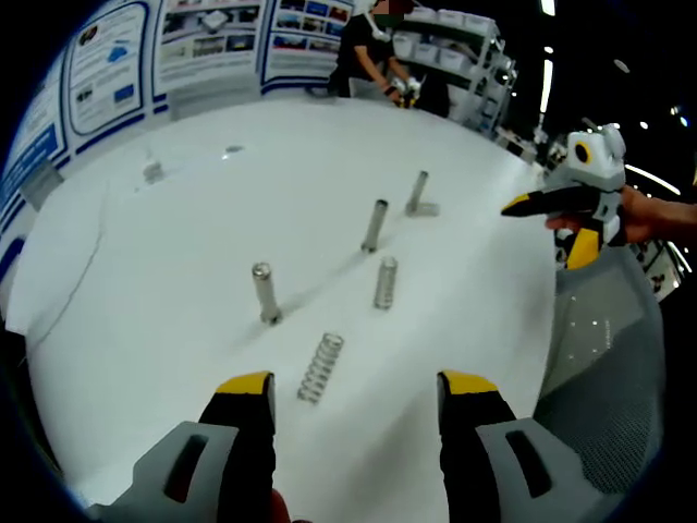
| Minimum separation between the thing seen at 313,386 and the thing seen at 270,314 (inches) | 1.4 |
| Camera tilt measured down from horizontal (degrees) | 46 |
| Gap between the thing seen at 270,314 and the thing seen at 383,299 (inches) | 3.0 |
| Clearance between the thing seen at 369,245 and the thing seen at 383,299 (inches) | 0.7 |
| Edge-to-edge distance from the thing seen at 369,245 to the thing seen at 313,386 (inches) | 3.9 |
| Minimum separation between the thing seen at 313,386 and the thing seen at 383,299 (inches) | 1.7 |
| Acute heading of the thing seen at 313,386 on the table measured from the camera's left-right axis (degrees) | 71 |
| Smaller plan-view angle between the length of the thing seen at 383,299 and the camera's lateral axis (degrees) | 77 |
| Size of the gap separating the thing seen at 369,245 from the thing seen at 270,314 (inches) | 4.3 |
